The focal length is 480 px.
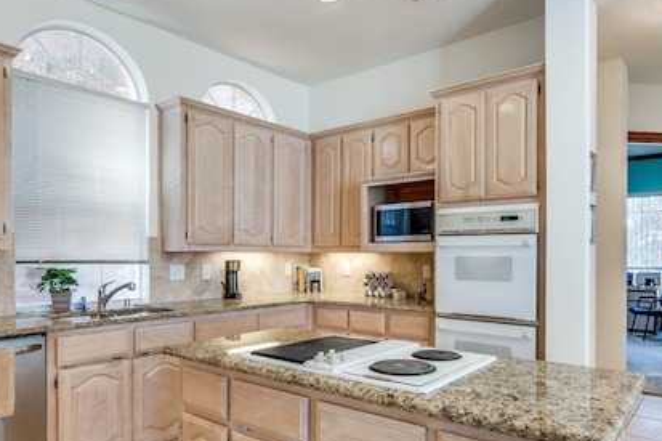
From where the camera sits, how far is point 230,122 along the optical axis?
159 inches

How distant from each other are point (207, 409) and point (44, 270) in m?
2.12

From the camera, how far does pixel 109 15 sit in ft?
12.1

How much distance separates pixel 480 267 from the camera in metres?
3.16

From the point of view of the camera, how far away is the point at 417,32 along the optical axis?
3990mm

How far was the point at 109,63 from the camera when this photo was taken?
377 cm

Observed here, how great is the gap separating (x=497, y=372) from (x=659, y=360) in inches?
217

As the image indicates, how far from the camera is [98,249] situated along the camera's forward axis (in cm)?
353

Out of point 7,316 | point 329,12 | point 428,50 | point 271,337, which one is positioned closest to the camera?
point 271,337

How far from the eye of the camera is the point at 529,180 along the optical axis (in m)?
3.01

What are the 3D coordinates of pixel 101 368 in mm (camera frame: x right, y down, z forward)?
(-1363, 887, 2846)

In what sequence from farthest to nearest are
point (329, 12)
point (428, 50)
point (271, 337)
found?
point (428, 50), point (329, 12), point (271, 337)

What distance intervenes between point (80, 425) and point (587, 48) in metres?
3.68

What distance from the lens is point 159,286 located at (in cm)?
378

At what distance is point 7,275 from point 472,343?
3.02m

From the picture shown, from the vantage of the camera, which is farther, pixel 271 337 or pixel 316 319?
pixel 316 319

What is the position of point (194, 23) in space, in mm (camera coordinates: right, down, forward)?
(-1049, -1517, 3871)

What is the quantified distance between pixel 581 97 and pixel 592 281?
1.11m

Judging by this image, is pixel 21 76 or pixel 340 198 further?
pixel 340 198

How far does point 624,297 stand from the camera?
417 centimetres

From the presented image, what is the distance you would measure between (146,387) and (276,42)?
9.59 feet

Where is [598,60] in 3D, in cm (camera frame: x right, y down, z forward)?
(243, -144, 434)
